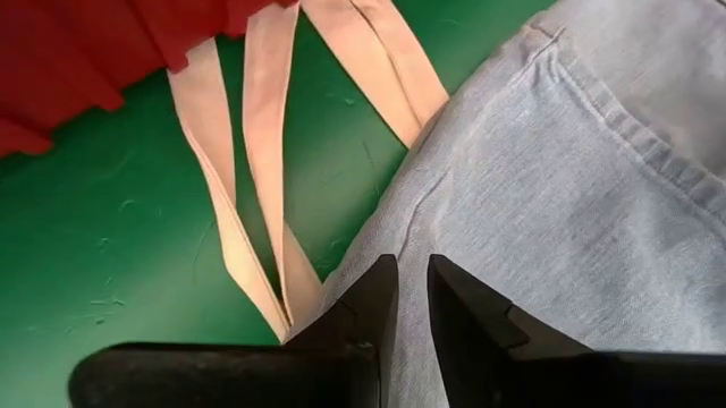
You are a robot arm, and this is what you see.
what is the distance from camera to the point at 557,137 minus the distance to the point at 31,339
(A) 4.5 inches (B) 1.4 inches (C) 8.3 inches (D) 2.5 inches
D
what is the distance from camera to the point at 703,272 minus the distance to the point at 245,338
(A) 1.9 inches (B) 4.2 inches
A
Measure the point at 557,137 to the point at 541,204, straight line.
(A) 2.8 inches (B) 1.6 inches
B
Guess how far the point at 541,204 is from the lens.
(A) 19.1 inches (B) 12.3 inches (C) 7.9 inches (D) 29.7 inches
C
